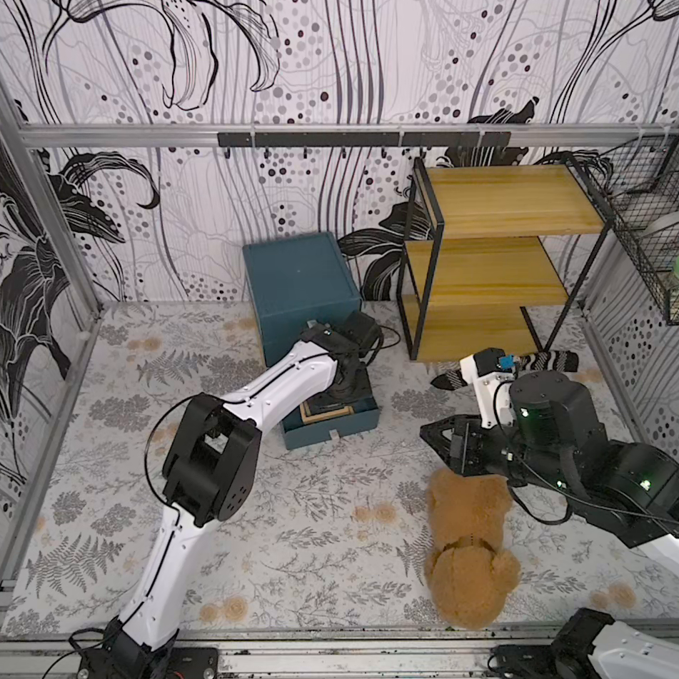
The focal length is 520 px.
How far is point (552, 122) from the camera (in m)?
0.94
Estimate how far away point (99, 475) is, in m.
0.96
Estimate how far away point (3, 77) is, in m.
0.86
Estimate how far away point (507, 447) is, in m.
0.56
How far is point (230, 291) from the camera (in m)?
1.24
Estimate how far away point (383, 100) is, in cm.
91.2
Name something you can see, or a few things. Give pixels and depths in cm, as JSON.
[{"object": "wooden black-framed shelf rack", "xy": [465, 283], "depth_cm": 101.6}, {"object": "brown teddy bear plush", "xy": [470, 571], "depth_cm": 75.6}]
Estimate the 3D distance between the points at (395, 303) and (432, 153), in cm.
36.0
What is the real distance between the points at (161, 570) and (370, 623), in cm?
36.1
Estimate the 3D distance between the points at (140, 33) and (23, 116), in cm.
26.9
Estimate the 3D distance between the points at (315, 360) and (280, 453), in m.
0.35
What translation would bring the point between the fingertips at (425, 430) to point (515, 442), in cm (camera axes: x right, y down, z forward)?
7.0, -0.7, -12.7
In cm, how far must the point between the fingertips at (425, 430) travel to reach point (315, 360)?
17.2
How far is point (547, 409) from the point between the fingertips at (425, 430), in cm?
21.8
